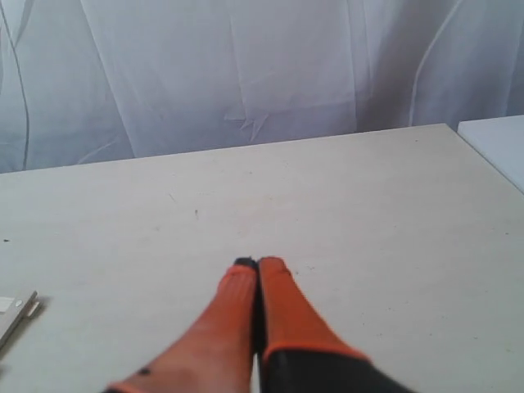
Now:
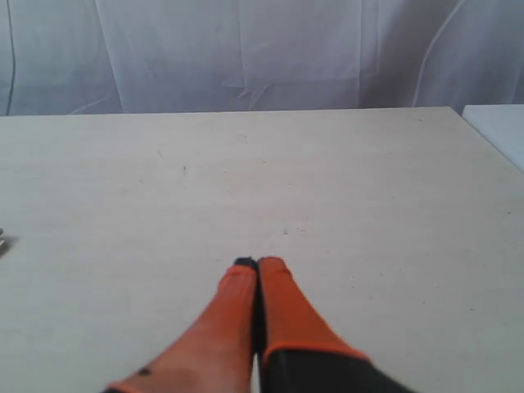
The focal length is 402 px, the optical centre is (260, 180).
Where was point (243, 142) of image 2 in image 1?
[249, 179]
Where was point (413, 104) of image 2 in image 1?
[410, 123]
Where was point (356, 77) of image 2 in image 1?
[352, 100]
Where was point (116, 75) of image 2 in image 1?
[124, 119]
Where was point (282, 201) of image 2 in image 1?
[289, 238]
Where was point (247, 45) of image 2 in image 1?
[245, 81]
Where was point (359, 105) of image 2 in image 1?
[356, 129]
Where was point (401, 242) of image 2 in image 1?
[404, 273]
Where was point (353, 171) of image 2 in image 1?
[355, 201]
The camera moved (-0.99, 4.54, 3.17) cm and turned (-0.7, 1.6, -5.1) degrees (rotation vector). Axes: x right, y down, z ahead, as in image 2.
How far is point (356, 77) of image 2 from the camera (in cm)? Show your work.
In image 1: (352, 100)
Lens distortion: small
With the camera's turn undone = (352, 100) rotated by (0.7, -1.6, 5.1) degrees = (347, 103)
Parallax in y = 103 - 77 = 26 px
Pixels from centre = 103 - 180 = -77 px
Depth = (focal length * move down - pixels from centre * move ahead) / parallax = (402 * 4.54 - (-77) * 3.17) / 26 = (1825.08 - (-244.09)) / 26 = 2069.17 / 26 = 79.6 cm
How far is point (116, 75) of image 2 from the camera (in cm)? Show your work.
In image 1: (124, 119)
Lens distortion: small
With the camera's turn undone = (124, 119) rotated by (0.7, -1.6, 5.1) degrees = (117, 101)
Parallax in y = 101 - 75 = 26 px
Pixels from centre = 101 - 180 = -79 px
Depth = (focal length * move down - pixels from centre * move ahead) / parallax = (402 * 4.54 - (-79) * 3.17) / 26 = (1825.08 - (-250.43)) / 26 = 2075.51 / 26 = 79.8 cm
